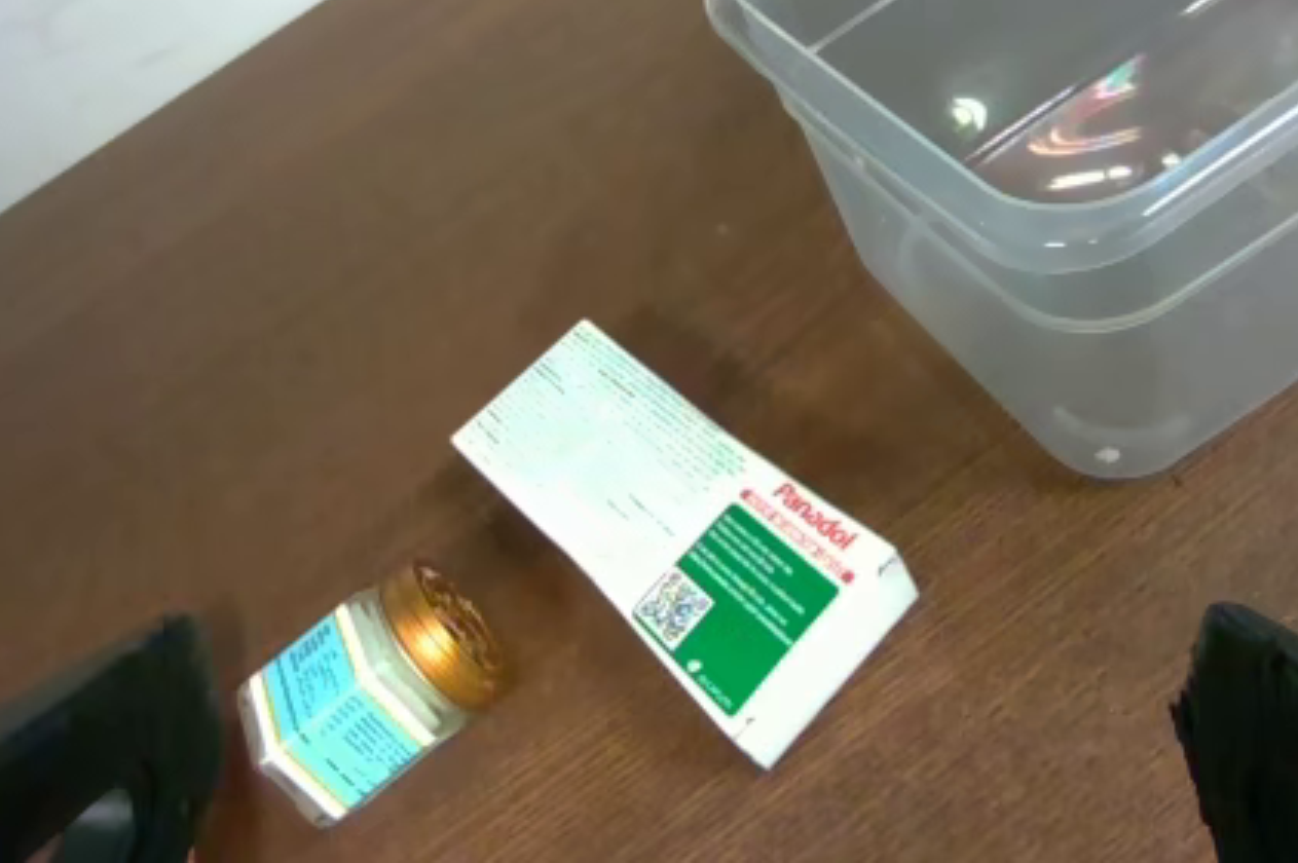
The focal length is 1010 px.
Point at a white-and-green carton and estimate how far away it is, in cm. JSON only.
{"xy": [689, 534], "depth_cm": 22.6}
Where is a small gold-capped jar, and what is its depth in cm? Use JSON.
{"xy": [362, 673], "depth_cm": 22.2}
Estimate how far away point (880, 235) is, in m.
0.258
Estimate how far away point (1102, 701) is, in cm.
20.1
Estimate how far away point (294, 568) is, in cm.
30.5
